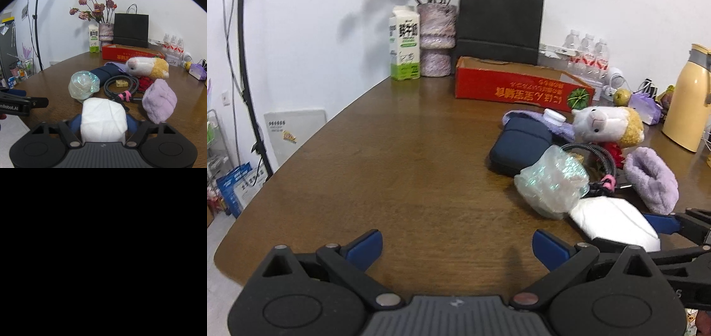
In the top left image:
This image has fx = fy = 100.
From the viewpoint of this shot, is the dark blue pouch @ [104, 73] under 100 mm away?
nope
From the viewpoint of this shot, is the white folded mask @ [103, 120] under 90 mm away?
nope
From the viewpoint of this shot, is the point at [52, 121] under 240 mm away?
yep
From the viewpoint of this shot, is the point at [127, 32] under 800 mm away?
yep
From the viewpoint of this shot, is the point at [41, 31] under 700 mm away?
nope
